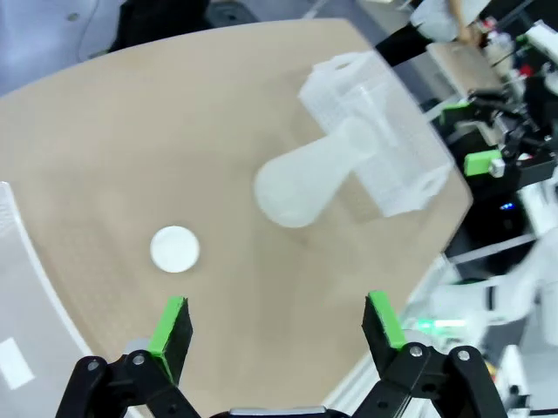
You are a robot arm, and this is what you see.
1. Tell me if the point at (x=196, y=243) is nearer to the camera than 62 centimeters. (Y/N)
Y.
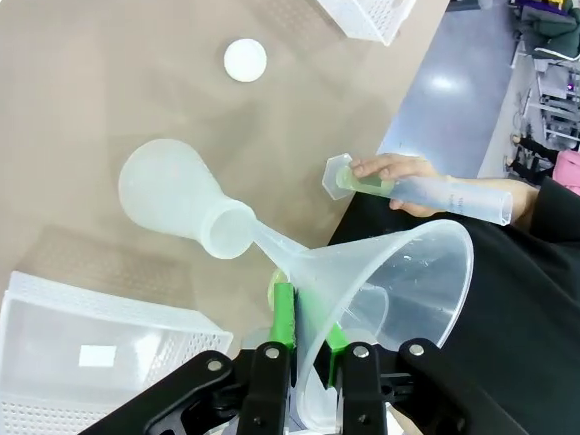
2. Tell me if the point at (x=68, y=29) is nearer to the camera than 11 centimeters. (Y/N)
N.
